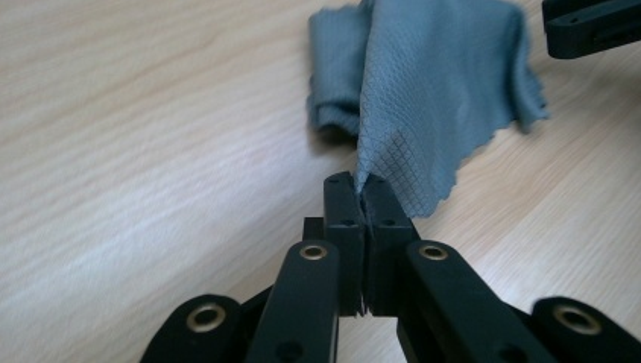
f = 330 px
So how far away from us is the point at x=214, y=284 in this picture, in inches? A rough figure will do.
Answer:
About 5 in
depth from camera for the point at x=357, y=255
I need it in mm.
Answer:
About 80 mm
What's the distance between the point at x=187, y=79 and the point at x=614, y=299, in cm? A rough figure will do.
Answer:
About 23 cm
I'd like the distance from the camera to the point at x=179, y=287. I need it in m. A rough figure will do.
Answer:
About 0.13 m
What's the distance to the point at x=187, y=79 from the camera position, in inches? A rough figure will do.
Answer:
About 7 in
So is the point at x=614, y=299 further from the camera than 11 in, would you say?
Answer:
No
